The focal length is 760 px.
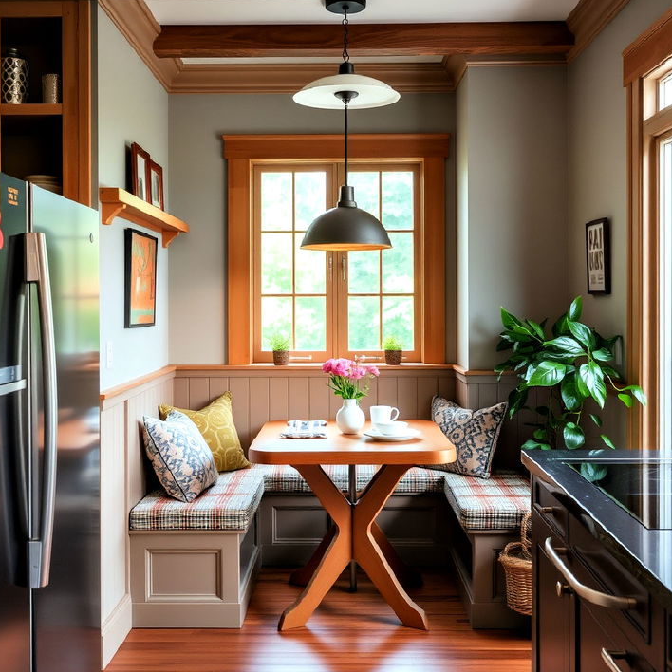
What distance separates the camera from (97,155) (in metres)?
3.10

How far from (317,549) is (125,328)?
60.0 inches

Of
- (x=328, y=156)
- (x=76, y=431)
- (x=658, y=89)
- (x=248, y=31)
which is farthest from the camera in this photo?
(x=328, y=156)

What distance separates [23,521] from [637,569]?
1.45 metres

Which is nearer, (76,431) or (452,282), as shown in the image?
(76,431)

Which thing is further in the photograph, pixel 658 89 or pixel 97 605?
pixel 658 89

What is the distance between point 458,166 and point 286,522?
2.28 m

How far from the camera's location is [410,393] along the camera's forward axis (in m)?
4.56

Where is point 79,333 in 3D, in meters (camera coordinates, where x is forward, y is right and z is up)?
(2.38, -0.80, 0.01)

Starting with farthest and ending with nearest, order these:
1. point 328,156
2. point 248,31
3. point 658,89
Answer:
point 328,156 > point 248,31 > point 658,89

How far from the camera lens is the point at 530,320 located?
4140 mm

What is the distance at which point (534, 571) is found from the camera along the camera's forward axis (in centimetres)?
214

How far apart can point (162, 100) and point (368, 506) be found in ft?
8.49

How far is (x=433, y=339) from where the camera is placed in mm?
4607

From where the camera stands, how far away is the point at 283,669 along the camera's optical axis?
9.92 ft

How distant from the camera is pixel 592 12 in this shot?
3.58 meters

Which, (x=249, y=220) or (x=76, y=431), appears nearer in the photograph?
(x=76, y=431)

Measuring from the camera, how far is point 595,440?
3.74 m

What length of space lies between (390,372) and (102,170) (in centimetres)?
210

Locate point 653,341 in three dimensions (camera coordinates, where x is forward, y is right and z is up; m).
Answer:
(3.13, 1.30, -0.02)

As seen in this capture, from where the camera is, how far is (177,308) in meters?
4.61

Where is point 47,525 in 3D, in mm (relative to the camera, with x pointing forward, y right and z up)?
(2003, -757, -498)

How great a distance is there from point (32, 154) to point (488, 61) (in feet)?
7.77
